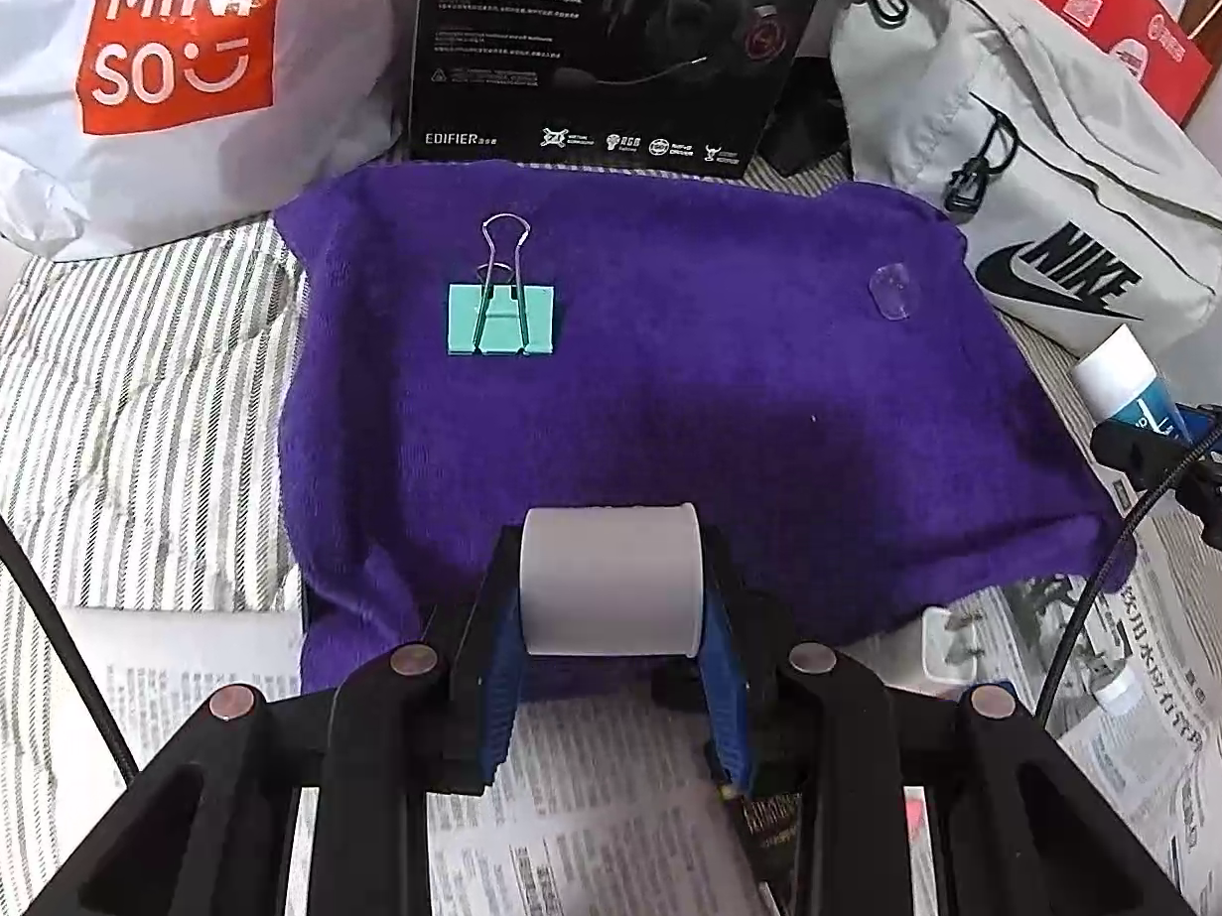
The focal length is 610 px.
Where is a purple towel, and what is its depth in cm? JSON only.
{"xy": [881, 467], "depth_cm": 24.5}
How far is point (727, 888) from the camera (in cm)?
13.7
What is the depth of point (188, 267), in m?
0.23
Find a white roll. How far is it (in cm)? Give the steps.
Position in the image: (611, 584)
Edges: (520, 580), (703, 580)
Size in the image = 703 − 520 = 183 px
Real size ≈ 3.1 cm
Distance = focal length × real size / size in the image = 610 × 3.1 / 183 = 10.3 cm
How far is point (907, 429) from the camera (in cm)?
26.3
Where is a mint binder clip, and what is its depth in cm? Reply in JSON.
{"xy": [495, 315], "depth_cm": 23.1}
